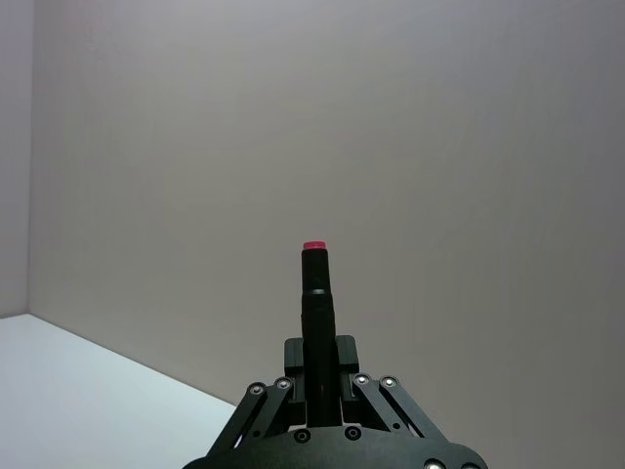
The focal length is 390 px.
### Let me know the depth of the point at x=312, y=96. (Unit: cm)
Close to 46.4 centimetres.

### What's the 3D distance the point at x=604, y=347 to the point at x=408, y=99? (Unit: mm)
Somewhere around 300 millimetres.

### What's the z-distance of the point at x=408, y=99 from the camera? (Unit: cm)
40.9 centimetres, roughly.

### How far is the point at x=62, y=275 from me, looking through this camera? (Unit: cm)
Depth: 75.1 centimetres.

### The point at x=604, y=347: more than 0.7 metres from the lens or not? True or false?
false

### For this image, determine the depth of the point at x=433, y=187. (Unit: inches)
Looks like 15.8 inches.

